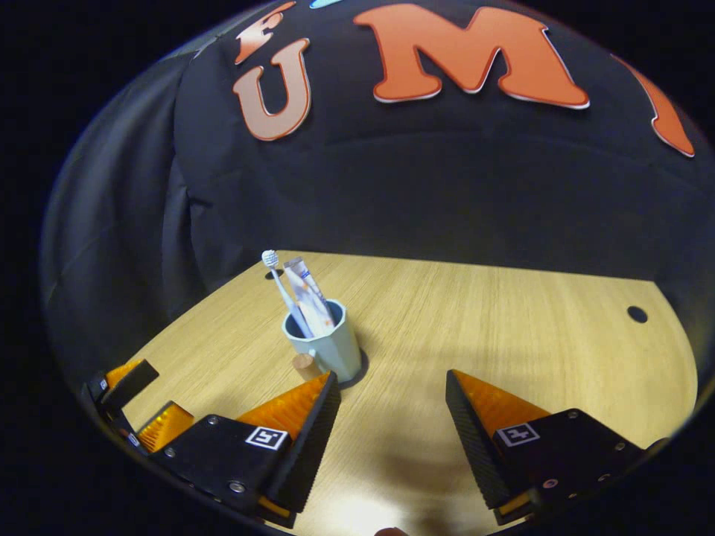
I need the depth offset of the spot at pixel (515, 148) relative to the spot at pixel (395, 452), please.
2.9 in

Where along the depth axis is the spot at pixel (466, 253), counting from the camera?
17.2 in

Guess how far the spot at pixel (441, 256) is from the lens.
18.7 in

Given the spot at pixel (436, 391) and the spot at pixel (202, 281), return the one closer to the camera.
the spot at pixel (436, 391)

